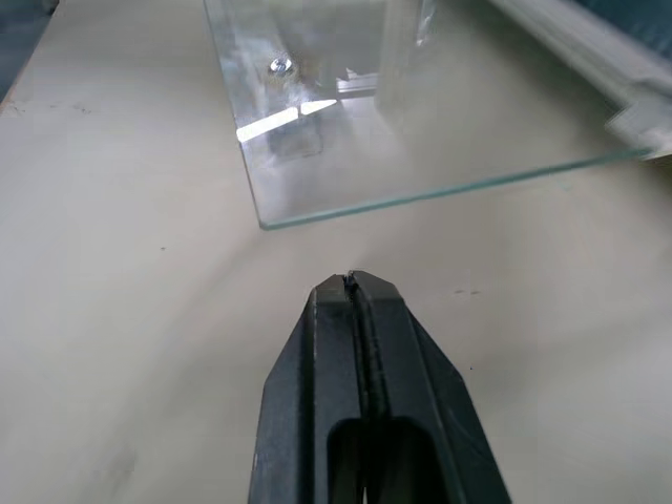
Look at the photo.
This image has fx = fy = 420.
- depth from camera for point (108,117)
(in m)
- 0.171 m
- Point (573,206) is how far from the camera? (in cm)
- 12.9 cm
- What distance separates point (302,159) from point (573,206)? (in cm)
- 8.7 cm
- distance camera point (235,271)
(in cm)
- 12.0 cm
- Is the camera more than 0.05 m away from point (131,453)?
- yes
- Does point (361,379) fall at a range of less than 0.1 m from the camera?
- yes
